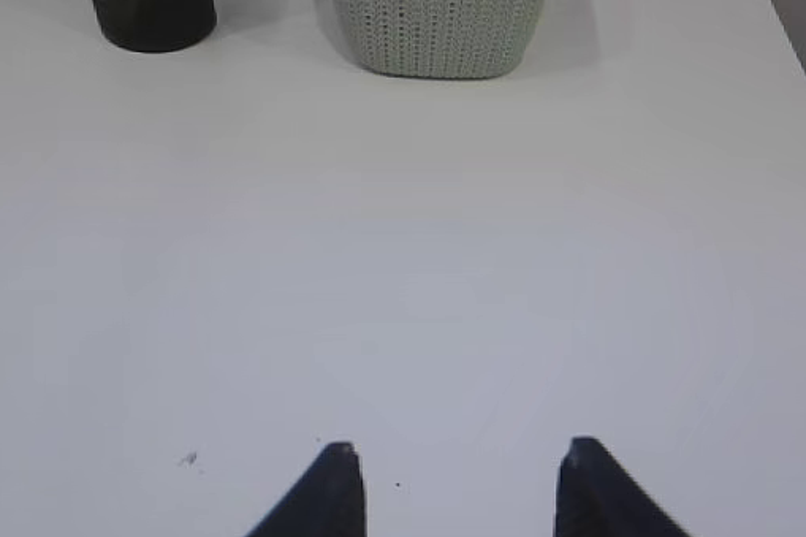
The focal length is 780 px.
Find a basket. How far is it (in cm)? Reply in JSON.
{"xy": [467, 27], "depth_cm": 50.8}
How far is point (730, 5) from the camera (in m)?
0.643
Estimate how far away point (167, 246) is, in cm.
43.1
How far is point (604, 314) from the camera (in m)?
0.427
